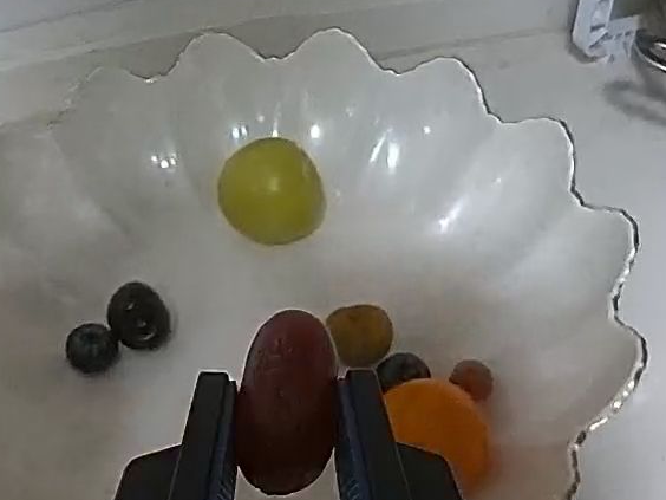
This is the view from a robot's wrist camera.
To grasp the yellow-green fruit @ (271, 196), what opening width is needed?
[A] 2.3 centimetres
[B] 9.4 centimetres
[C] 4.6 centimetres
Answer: [C] 4.6 centimetres
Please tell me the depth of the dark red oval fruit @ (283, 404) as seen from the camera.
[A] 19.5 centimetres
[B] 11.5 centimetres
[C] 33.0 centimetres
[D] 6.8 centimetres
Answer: [B] 11.5 centimetres
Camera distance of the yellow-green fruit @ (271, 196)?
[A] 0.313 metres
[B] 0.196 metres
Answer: [A] 0.313 metres
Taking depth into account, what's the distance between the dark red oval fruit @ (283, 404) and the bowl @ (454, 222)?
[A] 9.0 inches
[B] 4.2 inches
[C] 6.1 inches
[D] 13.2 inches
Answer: [A] 9.0 inches
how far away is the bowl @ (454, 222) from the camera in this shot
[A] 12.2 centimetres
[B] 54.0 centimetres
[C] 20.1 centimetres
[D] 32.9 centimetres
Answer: [D] 32.9 centimetres
